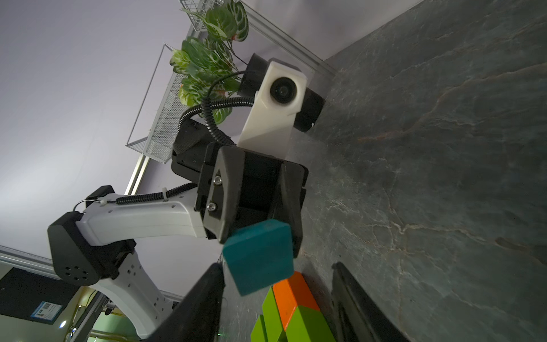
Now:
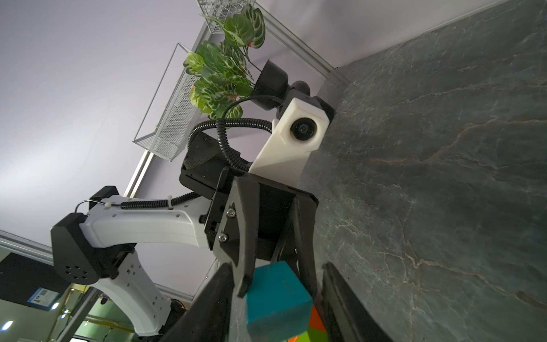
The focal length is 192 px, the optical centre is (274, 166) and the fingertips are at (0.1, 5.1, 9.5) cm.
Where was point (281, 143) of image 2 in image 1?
[263, 107]
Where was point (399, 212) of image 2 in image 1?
[385, 183]
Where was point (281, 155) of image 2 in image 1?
[265, 124]
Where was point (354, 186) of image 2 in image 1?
[343, 167]
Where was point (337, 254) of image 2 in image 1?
[329, 234]
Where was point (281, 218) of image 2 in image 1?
[271, 190]
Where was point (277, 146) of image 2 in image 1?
[260, 113]
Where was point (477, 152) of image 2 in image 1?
[455, 113]
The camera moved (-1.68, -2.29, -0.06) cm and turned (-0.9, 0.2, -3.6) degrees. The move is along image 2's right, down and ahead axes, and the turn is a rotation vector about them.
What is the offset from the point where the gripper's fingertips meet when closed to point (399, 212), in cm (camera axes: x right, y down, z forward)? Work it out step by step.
In image 1: (385, 183)
Lens distortion: small, but non-square pixels can throw off triangulation
Depth by eye ~ 19.2 cm
Right of the camera ~ 12.5 cm
Down from the camera ~ 4.3 cm
Offset = (right, down, depth) - fingertips = (12.5, 4.3, 19.2) - (0.1, 5.1, 9.5) = (12.4, -0.8, 9.7) cm
Is that point where the fingertips would close? no
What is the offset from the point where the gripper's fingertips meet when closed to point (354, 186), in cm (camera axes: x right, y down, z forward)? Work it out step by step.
In image 1: (343, 167)
Lens distortion: small, but non-square pixels can throw off triangulation
Depth by eye ~ 26.9 cm
Right of the camera ~ 11.2 cm
Down from the camera ~ 2.6 cm
Offset = (right, down, depth) - fingertips = (11.2, 2.6, 26.9) - (0.1, 5.1, 9.5) = (11.1, -2.5, 17.4) cm
Is that point where the fingertips would close? no
